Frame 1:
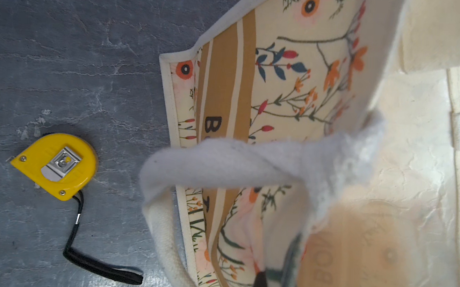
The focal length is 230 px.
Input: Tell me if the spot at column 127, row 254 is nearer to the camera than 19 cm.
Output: no
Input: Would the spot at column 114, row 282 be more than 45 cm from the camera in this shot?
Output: no
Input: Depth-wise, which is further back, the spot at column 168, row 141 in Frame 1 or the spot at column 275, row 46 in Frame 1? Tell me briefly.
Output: The spot at column 168, row 141 in Frame 1 is the more distant one.
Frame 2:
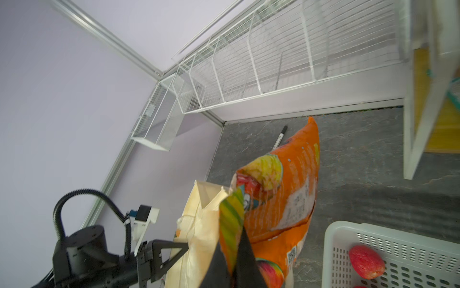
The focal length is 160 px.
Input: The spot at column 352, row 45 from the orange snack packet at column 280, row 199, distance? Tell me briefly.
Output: I get 44 cm.
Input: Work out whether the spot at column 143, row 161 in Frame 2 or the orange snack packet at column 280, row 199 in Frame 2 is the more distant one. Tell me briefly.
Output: The spot at column 143, row 161 in Frame 2.
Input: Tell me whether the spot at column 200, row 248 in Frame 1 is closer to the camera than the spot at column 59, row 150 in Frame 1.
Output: no
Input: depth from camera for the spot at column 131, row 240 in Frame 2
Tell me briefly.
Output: That's 35 cm.
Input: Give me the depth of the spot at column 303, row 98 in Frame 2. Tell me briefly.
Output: Roughly 57 cm from the viewpoint.
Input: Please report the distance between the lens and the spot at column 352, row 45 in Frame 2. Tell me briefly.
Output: Roughly 37 cm.
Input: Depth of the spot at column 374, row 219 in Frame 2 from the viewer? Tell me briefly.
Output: Roughly 37 cm.
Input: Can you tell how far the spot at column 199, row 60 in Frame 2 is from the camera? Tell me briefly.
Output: It's 53 cm away.
